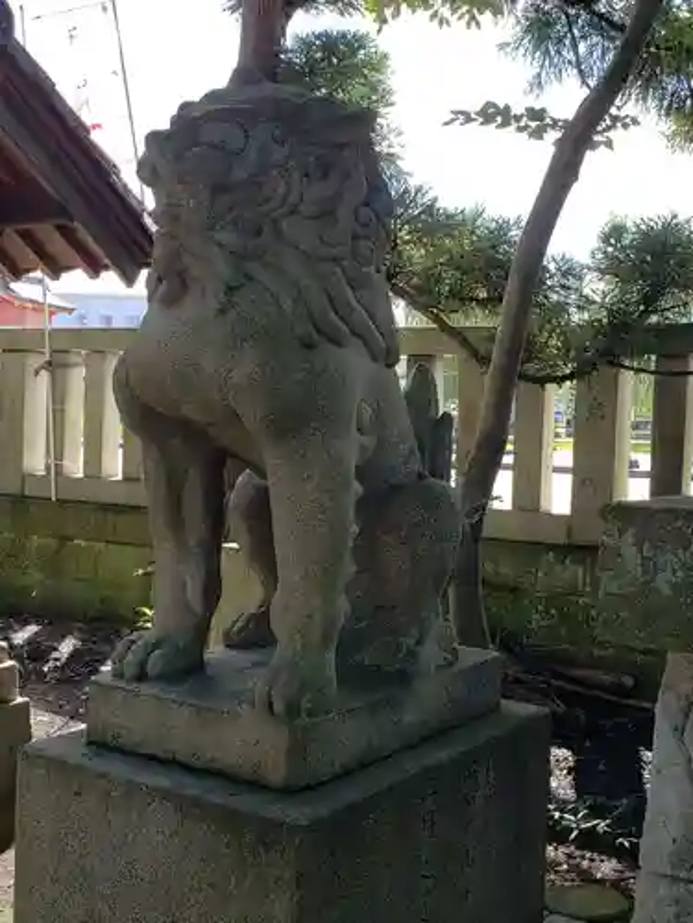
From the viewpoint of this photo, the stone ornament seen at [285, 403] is 2.5 m away.
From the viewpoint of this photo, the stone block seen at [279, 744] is 2.4 m away.
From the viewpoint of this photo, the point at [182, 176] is 2.5 m away.
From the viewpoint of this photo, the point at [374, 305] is 2.6 m away.
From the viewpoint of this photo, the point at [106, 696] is 2.6 m away.
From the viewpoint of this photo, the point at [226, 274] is 2.5 m away.
